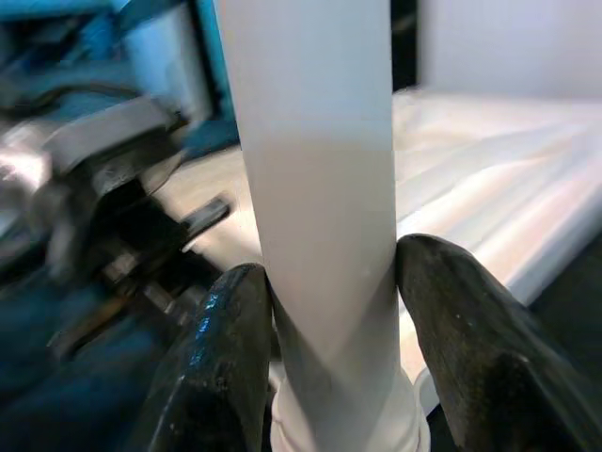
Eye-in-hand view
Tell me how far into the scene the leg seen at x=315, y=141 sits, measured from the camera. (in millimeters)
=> 74
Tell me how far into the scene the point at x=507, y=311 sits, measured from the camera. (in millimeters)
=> 63
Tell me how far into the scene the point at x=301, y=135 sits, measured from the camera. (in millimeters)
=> 74
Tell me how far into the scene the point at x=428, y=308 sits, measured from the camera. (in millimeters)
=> 80
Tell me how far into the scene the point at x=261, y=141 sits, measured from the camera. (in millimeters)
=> 79
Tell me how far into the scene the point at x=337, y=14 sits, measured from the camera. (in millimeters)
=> 69
